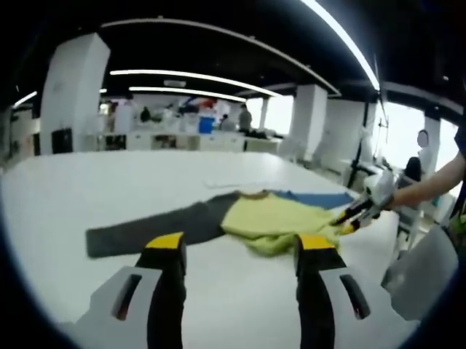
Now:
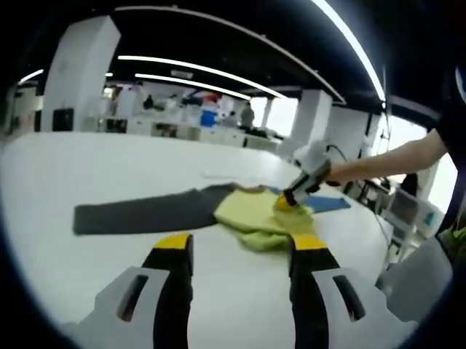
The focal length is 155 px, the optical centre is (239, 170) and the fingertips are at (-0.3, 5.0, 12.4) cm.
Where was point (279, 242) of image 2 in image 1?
[287, 243]
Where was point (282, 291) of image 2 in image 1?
[290, 291]
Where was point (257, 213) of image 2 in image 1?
[263, 218]
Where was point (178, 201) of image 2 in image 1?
[185, 216]
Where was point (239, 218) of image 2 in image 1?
[246, 226]
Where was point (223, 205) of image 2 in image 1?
[229, 215]
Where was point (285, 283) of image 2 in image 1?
[292, 284]
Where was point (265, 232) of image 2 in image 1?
[272, 236]
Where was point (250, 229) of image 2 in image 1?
[258, 235]
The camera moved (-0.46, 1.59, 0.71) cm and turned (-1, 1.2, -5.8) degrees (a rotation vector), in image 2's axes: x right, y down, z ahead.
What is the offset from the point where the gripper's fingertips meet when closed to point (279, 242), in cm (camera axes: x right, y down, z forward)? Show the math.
In image 1: (287, 243)
Lens distortion: too large to triangulate
Depth ≈ 27.9 cm
Right of the camera ≈ 8.1 cm
Down from the camera ≈ 14.4 cm
From the fingertips = (right, down, depth) - fingertips = (8.1, 14.4, 27.9) - (-0.3, 5.0, 12.4) = (8.4, 9.4, 15.5) cm
Is that point where the fingertips would close? no
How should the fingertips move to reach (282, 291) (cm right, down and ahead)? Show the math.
In image 1: (290, 291)
Lens distortion: too large to triangulate
Depth ≈ 17.9 cm
Right of the camera ≈ 6.7 cm
Down from the camera ≈ 18.8 cm
From the fingertips = (right, down, depth) - fingertips = (6.7, 18.8, 17.9) - (-0.3, 5.0, 12.4) = (7.0, 13.8, 5.5) cm
Is that point where the fingertips would close? no
